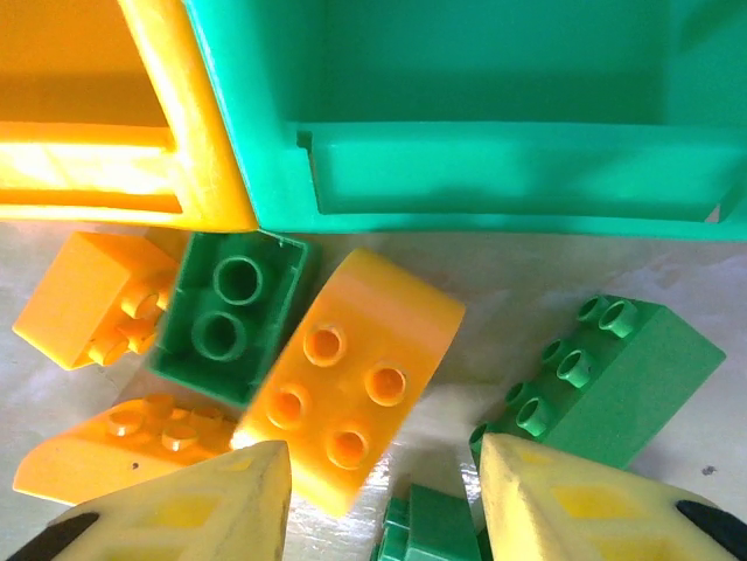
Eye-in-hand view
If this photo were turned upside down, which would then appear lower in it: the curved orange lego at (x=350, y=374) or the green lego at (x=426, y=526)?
the curved orange lego
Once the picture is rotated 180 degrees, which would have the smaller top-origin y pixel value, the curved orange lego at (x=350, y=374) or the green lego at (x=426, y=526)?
the green lego
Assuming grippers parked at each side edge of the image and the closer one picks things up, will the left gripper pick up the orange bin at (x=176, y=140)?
yes
